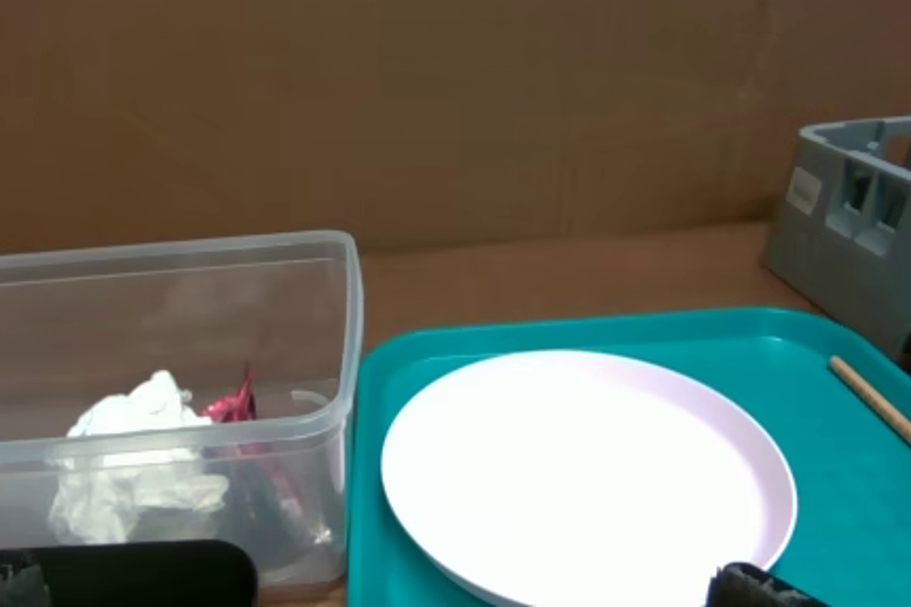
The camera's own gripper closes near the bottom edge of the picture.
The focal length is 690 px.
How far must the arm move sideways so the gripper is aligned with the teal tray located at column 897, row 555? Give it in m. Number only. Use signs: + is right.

0.22

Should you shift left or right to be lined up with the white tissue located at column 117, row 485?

left

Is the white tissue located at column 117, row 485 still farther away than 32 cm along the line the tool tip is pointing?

nope

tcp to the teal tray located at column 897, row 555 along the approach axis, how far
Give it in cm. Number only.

15

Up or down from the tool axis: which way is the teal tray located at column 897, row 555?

down

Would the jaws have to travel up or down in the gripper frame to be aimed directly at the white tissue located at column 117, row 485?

down

